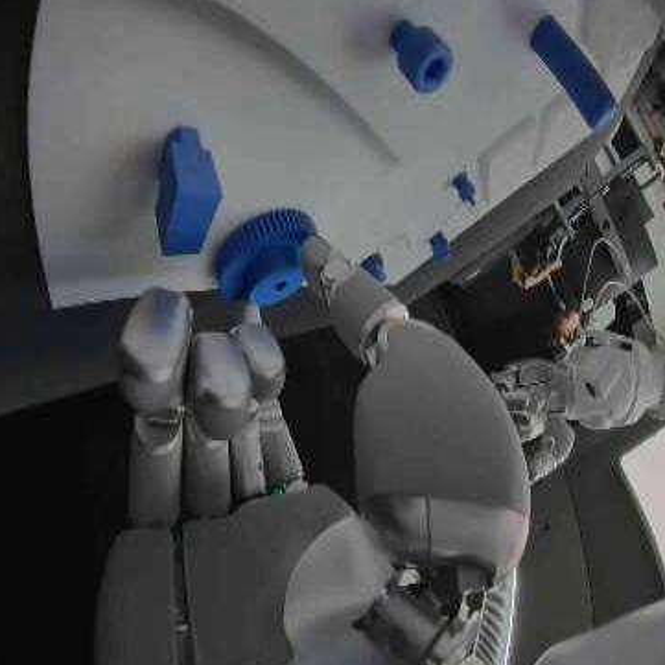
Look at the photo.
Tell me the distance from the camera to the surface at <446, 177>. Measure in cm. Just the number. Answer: 16.3
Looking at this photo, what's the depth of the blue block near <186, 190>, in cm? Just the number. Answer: 4.8
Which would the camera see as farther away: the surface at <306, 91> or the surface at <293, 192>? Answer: surface at <293, 192>
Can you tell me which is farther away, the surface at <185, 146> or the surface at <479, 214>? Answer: surface at <479, 214>
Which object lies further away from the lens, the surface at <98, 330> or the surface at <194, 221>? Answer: surface at <98, 330>
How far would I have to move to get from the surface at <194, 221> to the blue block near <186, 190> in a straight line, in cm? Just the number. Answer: 0.9
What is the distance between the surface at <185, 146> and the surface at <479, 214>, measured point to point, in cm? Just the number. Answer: 33.3
